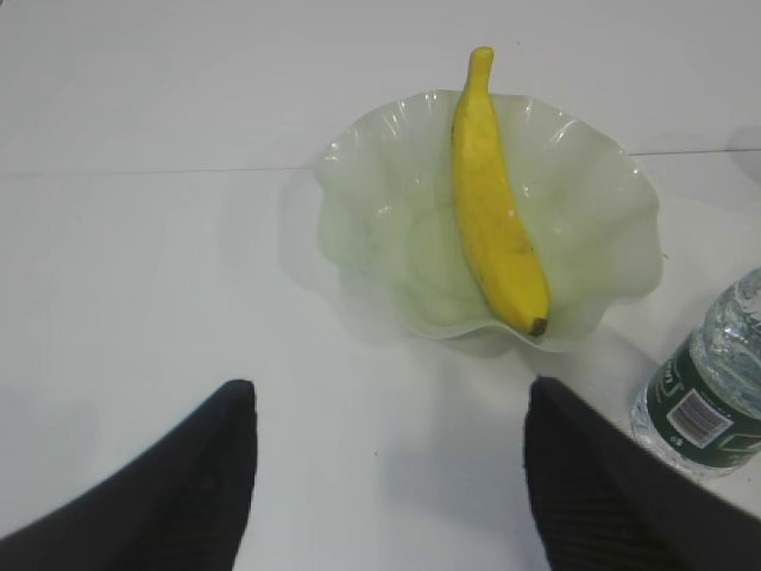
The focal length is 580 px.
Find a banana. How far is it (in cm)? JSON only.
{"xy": [492, 214], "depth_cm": 38.5}
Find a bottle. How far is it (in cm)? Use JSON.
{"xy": [714, 387], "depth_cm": 25.6}
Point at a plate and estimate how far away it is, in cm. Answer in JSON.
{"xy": [595, 237], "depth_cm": 39.2}
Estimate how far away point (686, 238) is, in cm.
42.9
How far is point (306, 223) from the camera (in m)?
0.42
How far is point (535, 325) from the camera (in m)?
0.32
